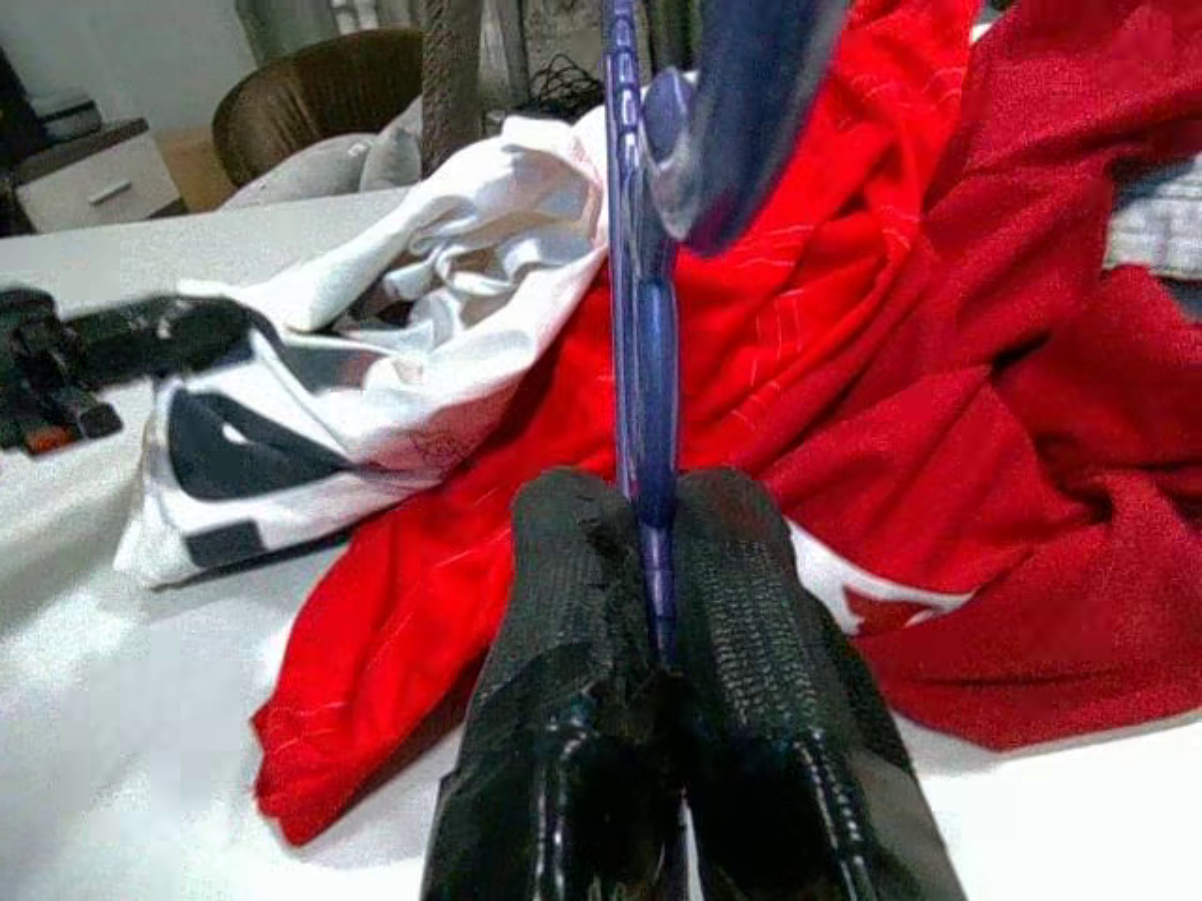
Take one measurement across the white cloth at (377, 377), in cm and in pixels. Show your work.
Real size ≈ 11.1 cm
Opposite edges: (318, 257), (431, 485)
Size in the image = √((431 - 318)² + (485 - 257)²) = 254 px
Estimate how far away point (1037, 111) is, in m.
0.28
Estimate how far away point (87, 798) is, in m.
0.23
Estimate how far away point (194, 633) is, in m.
0.29
